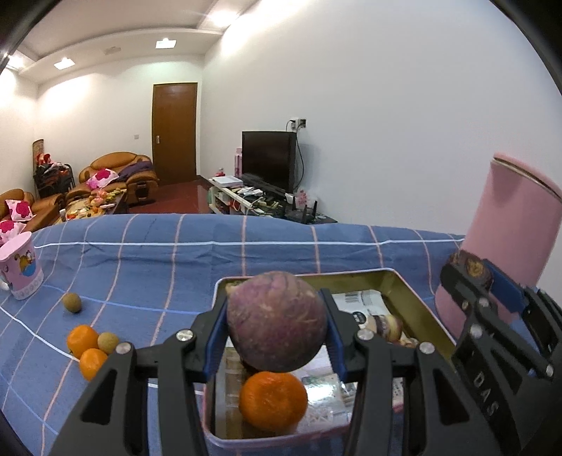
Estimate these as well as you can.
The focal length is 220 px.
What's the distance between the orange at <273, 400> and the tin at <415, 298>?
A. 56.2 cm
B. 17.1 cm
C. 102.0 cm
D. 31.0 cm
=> B
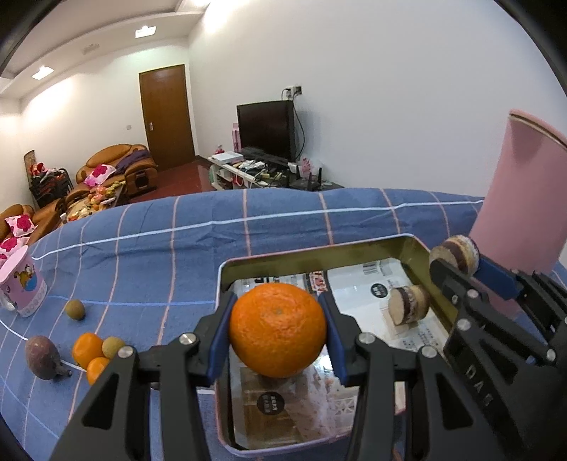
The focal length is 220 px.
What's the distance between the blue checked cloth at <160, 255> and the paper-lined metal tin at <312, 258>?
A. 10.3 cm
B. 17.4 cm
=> B
